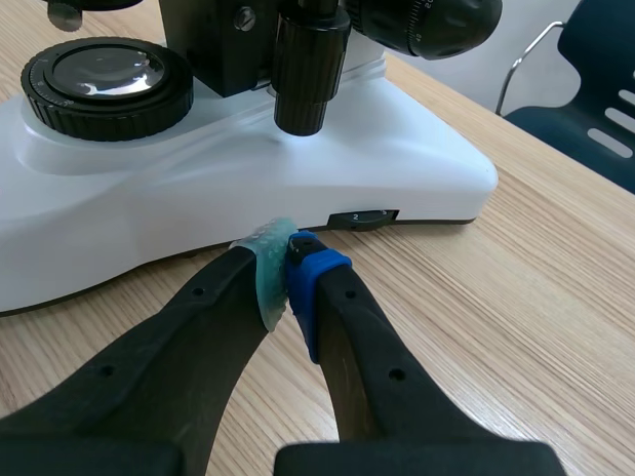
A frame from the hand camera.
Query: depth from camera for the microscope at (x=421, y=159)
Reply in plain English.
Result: Approximately 23 centimetres.
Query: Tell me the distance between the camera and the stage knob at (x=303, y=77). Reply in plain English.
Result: It's 15 centimetres away.
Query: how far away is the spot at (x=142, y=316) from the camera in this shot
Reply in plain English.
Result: About 19 centimetres.
